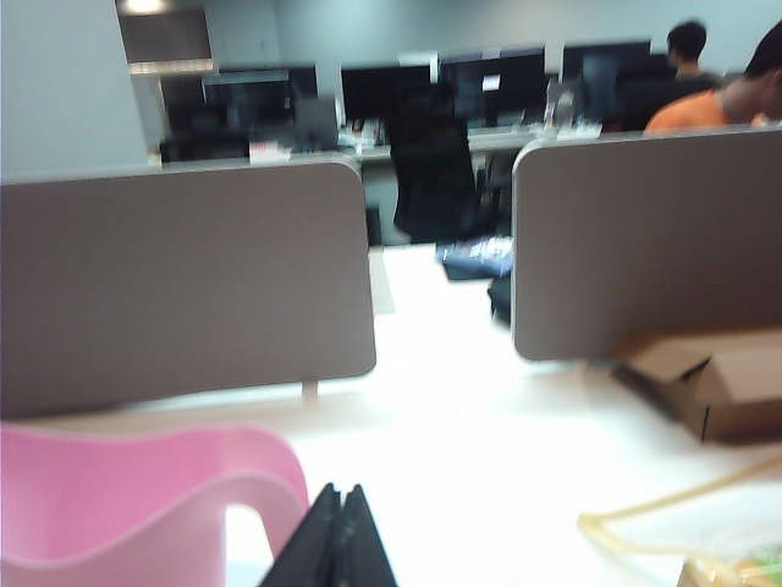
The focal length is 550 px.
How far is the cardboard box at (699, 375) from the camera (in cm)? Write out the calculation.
True span ≈ 13.0 cm
Edges: (697, 334), (703, 439)
Span in the image = √((703 − 697)² + (439 − 334)²) = 105 px
Distance from the camera = focal length × true span ÷ span in the image = 550 × 13.0 ÷ 105 = 68.1 cm
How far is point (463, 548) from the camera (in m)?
0.539
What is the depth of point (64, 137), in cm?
209.4
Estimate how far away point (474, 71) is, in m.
3.827
